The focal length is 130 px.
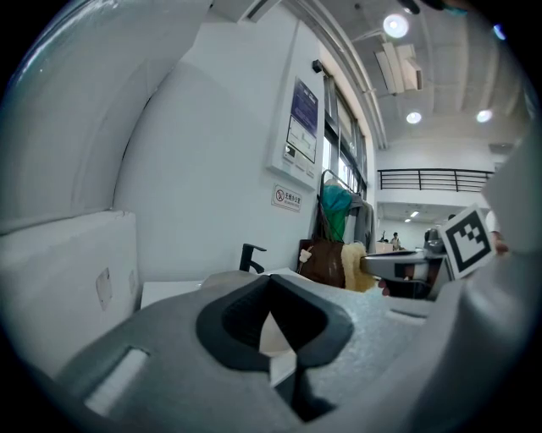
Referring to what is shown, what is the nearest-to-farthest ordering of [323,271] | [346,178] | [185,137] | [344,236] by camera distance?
[185,137] → [323,271] → [344,236] → [346,178]

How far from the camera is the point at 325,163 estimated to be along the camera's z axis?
1.75 meters

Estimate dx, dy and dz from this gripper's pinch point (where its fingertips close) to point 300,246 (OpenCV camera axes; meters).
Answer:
(0.194, 0.167, 0.745)

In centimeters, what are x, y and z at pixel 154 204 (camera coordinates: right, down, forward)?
(-37.8, -3.4, 33.2)

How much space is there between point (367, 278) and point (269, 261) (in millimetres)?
561

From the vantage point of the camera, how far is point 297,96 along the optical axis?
0.71 meters

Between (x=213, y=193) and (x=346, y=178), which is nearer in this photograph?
(x=213, y=193)

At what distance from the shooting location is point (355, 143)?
3069 mm

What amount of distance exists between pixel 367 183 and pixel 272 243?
447.2 centimetres

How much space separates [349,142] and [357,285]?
3030mm

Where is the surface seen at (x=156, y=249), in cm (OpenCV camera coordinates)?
(-38.6, 11.9, 33.9)

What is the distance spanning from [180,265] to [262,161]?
22.90 inches

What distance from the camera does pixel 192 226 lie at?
42.6 centimetres

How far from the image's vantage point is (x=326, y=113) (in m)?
1.52

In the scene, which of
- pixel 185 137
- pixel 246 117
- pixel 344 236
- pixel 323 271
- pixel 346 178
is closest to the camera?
pixel 185 137

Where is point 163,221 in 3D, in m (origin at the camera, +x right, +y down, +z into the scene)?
(-0.358, 0.022, 0.356)

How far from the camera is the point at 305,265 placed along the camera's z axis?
77.6 cm

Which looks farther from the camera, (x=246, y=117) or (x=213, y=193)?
(x=246, y=117)

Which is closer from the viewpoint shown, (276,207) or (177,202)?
(177,202)

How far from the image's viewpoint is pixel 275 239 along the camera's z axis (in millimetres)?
710

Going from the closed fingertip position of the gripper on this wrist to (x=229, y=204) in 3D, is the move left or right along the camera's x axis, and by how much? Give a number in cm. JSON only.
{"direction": "left", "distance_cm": 17.9}

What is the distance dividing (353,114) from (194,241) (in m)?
5.02

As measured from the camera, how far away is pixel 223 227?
510mm

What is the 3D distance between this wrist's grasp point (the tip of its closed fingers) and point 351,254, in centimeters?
14.4

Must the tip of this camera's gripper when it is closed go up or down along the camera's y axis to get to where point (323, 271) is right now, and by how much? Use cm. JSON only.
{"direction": "down", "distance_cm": 27.6}

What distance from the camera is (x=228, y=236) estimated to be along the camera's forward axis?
52.5 centimetres

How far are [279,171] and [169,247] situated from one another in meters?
0.60
